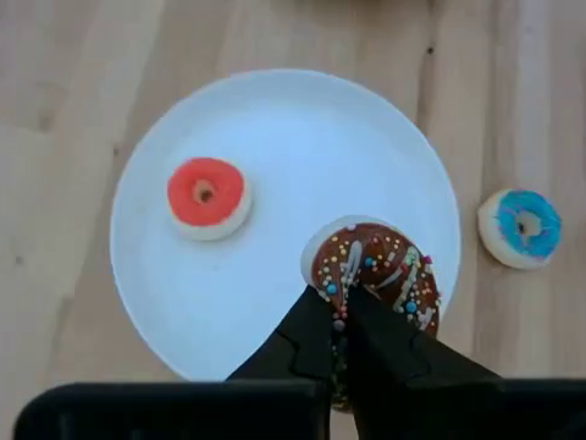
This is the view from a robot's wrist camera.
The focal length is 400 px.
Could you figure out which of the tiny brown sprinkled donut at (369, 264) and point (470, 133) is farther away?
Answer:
Point (470, 133).
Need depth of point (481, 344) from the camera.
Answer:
Approximately 24.1 cm.
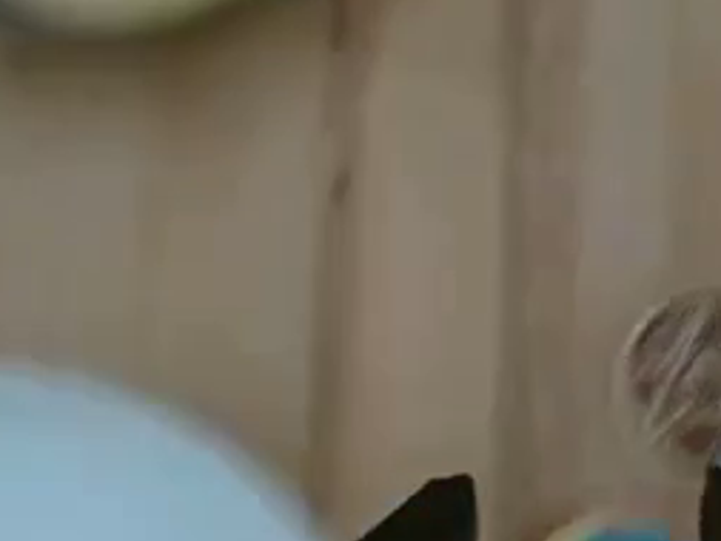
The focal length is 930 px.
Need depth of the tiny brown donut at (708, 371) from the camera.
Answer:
Approximately 24.9 cm.
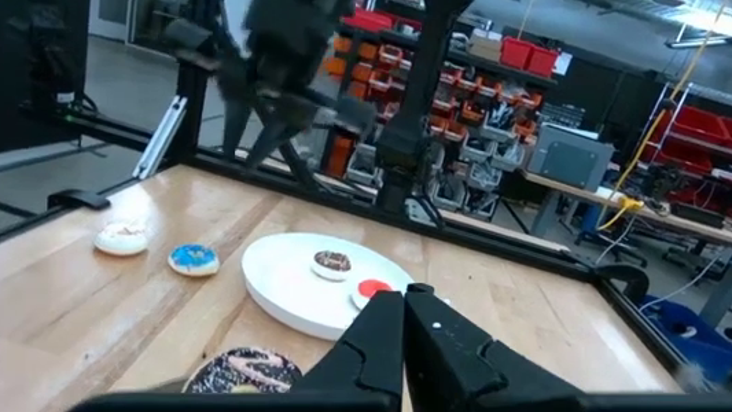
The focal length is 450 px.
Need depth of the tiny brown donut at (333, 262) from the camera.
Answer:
Approximately 50.3 cm.
